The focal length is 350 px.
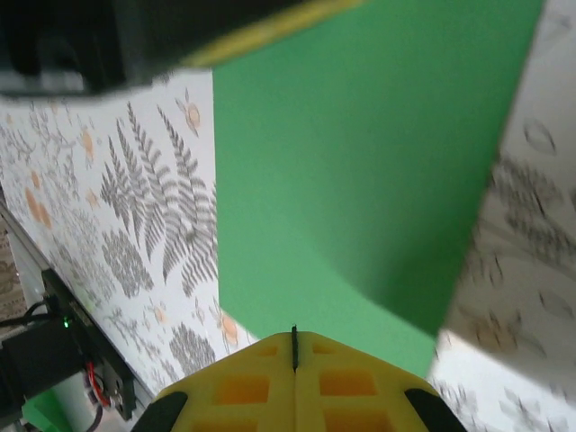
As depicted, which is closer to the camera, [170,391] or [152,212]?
[170,391]

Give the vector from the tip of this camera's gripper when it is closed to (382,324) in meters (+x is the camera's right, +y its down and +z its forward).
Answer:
(0.028, -0.001, 0.017)

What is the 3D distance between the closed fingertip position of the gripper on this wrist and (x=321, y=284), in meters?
0.033

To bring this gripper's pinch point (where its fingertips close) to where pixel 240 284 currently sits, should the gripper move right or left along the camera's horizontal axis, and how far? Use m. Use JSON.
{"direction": "left", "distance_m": 0.023}

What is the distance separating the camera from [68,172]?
272mm

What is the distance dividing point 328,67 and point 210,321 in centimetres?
14.2

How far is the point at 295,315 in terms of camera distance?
13.7 centimetres

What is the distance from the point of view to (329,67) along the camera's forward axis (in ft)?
0.319

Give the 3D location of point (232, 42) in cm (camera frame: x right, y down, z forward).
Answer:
(-0.8, -2.5, 5.1)

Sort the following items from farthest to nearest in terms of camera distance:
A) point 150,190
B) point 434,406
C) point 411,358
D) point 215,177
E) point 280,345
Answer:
1. point 150,190
2. point 215,177
3. point 411,358
4. point 280,345
5. point 434,406

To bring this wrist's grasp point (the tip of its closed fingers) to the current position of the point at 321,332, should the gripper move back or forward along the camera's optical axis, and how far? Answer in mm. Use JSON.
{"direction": "forward", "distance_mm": 37}

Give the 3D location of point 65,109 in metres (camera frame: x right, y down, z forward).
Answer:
(-0.155, -0.073, 0.240)

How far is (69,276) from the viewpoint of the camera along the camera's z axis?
364 millimetres

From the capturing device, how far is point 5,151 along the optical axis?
15.75 inches

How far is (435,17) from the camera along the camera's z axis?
0.251 ft

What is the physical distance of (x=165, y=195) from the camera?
0.179 m

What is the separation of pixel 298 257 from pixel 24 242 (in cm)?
50.5

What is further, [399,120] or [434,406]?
[399,120]

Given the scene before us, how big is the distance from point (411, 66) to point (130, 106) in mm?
146

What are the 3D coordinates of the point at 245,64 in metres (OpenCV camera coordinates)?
(-0.015, -0.051, 0.118)

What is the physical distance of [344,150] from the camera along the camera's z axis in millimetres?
102

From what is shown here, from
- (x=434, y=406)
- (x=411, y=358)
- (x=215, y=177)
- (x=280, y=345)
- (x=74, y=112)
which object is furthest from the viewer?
(x=74, y=112)

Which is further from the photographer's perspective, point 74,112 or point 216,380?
point 74,112

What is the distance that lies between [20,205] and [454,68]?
0.515m

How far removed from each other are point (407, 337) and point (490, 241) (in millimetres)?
41

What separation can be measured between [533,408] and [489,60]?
0.083 meters

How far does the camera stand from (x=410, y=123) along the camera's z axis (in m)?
0.087
